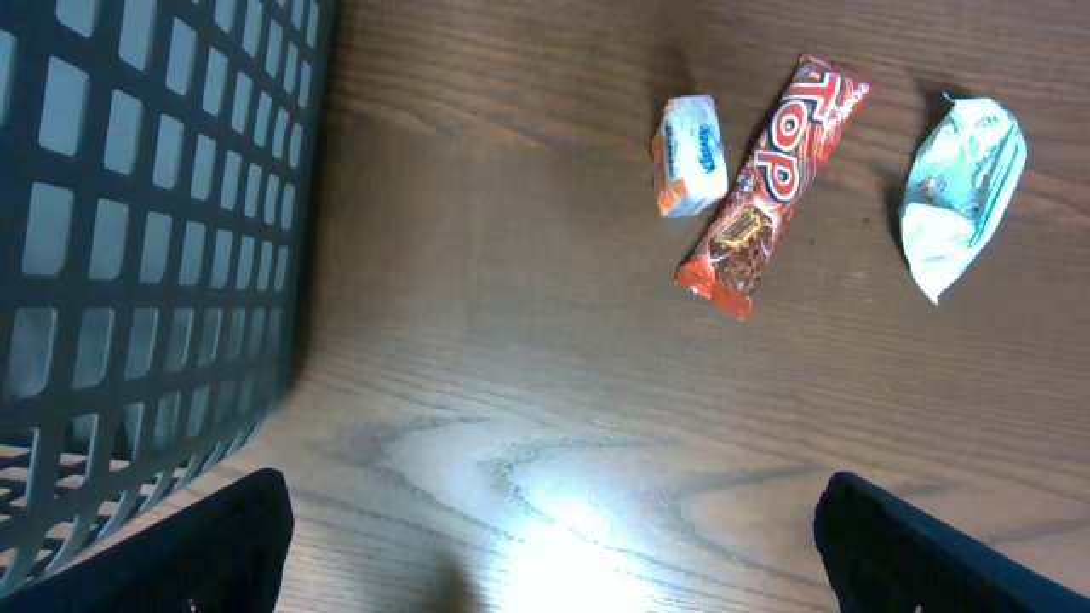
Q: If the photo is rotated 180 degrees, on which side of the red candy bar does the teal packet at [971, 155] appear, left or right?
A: left
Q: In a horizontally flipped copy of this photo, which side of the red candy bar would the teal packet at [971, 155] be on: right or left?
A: left
